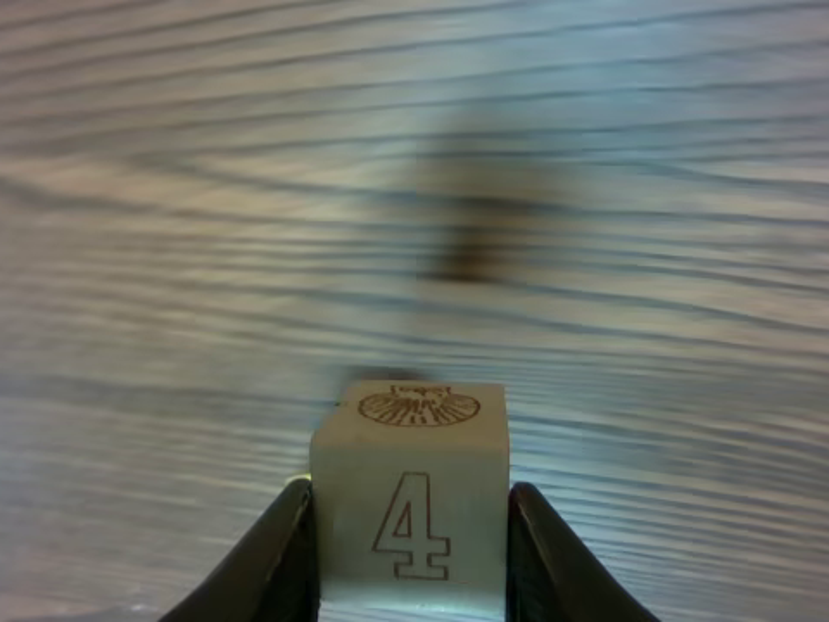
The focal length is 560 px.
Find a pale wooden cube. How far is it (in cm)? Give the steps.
Position in the image: (410, 443)
Endpoints: (315, 493), (507, 499)
Apparent span = sqrt((507 - 315)^2 + (499 - 493)^2) = 192 px
Real span ≈ 2.9 cm
Depth = focal length * real span / apparent span = 560 * 2.9 / 192 = 8.5 cm
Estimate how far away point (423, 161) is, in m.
0.15
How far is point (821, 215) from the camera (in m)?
0.14
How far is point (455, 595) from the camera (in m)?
0.09
